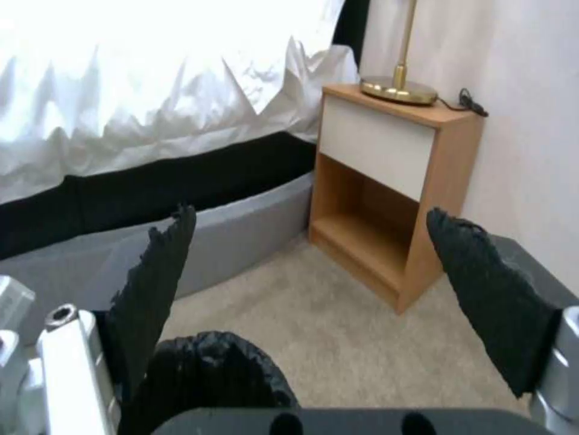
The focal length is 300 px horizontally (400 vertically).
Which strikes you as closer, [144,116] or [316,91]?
[144,116]

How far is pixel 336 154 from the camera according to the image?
3.104ft

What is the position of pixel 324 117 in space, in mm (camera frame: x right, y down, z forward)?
(111, -248, 958)

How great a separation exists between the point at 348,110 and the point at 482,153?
1.484 ft

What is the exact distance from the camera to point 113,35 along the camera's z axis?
56.9 cm

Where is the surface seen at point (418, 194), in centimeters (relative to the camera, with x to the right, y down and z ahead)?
(33.5, -4.7, 76.5)

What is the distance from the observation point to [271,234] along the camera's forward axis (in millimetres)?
976

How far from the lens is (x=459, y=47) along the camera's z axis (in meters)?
0.935

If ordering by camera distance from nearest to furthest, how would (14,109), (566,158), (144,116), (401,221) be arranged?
(14,109) → (144,116) → (566,158) → (401,221)

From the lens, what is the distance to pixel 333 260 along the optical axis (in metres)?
1.046

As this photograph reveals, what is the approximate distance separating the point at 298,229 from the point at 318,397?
0.517 metres

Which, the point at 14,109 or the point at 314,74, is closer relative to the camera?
the point at 14,109

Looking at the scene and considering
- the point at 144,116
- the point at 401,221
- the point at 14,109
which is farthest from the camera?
the point at 401,221

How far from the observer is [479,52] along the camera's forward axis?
894 millimetres

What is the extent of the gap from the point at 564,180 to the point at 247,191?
0.887 meters

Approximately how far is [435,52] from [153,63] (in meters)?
0.886

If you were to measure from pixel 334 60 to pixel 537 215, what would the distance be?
741mm

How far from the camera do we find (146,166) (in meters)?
0.692

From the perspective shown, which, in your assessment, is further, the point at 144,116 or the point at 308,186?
the point at 308,186

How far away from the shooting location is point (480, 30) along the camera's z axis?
0.883 meters

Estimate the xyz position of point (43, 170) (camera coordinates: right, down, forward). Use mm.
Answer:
(-471, -69, 553)

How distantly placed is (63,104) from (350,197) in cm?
94.3

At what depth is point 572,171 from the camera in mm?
780
